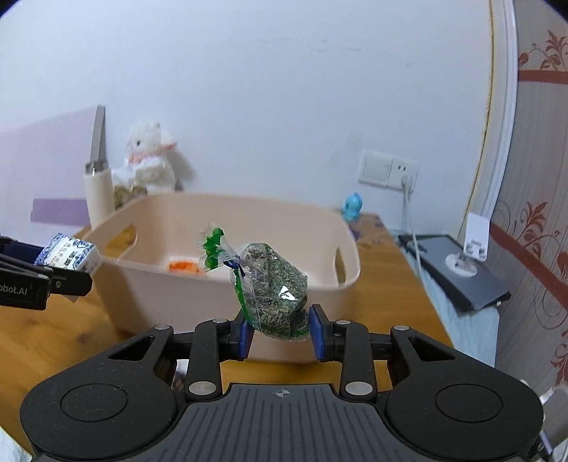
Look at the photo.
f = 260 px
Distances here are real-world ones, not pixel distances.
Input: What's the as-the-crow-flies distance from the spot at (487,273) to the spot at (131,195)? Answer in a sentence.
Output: distance from the spot at (487,273) to the spot at (131,195) is roughly 36.4 in
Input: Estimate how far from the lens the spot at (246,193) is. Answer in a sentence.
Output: From the viewpoint of this photo, the spot at (246,193) is 28.9 in away.
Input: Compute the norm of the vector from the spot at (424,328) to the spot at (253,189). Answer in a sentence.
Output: As the crow flies, the spot at (424,328) to the spot at (253,189) is 22.2 in.
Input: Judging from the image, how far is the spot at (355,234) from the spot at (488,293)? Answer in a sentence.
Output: The segment joining the spot at (355,234) and the spot at (488,293) has a length of 14.7 in.
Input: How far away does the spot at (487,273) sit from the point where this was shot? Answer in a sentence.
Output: The spot at (487,273) lies at roughly 22.1 in from the camera.
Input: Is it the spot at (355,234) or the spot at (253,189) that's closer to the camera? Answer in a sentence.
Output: Weighing the spot at (355,234) against the spot at (253,189) for camera distance, the nearer is the spot at (355,234).
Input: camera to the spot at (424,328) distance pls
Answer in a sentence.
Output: The distance from the camera to the spot at (424,328) comes out to 13.4 in.
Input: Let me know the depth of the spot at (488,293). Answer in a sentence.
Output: The spot at (488,293) is at a depth of 19.6 in.
